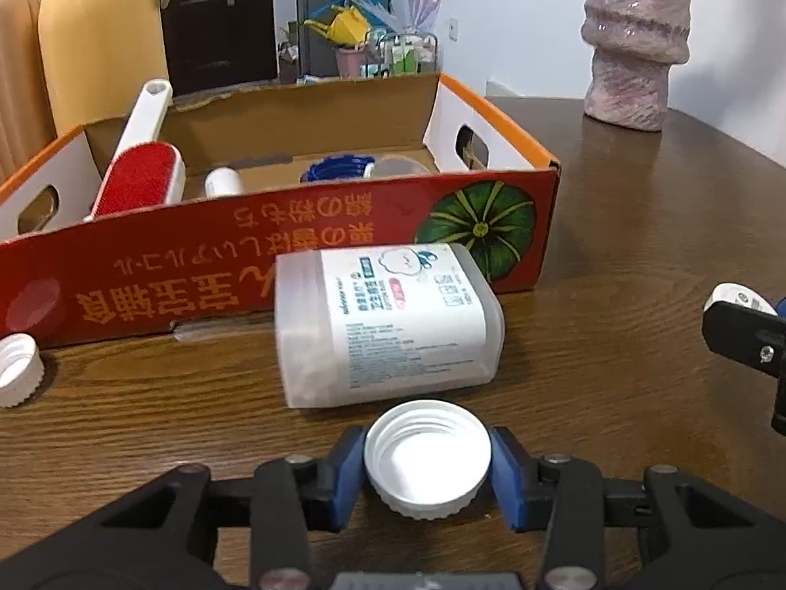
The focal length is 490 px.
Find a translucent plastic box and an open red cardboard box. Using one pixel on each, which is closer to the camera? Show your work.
Translucent plastic box: pixel (390, 324), depth ≈ 17.1 cm
Open red cardboard box: pixel (248, 275), depth ≈ 21.2 cm
Depths: 17.1 < 21.2
Closer: translucent plastic box
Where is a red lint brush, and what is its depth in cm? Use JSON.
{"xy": [137, 170], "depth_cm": 26.7}
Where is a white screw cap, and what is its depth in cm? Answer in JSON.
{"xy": [427, 459], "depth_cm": 15.0}
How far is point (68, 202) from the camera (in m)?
0.304
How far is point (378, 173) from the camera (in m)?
0.282
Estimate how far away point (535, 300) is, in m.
0.254
